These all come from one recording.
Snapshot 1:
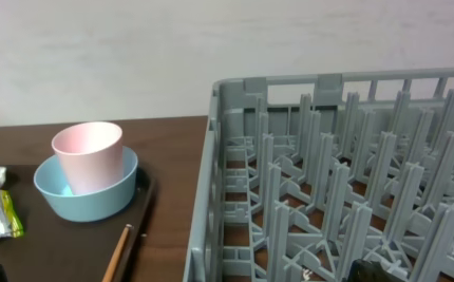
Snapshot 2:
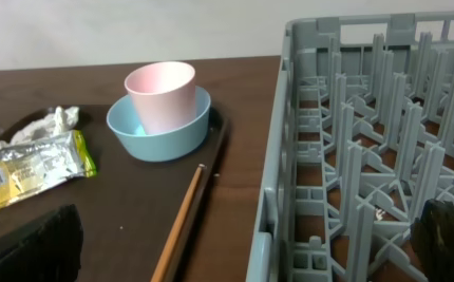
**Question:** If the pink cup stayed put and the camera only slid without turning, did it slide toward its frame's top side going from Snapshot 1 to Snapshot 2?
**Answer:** no

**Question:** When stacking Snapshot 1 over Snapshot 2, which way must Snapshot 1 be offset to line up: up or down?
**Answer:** up

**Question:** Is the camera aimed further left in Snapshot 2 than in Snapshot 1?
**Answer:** yes

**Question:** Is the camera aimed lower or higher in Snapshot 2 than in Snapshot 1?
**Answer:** lower

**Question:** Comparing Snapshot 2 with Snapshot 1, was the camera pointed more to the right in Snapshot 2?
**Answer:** no

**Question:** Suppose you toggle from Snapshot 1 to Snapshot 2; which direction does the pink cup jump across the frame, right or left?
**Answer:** right

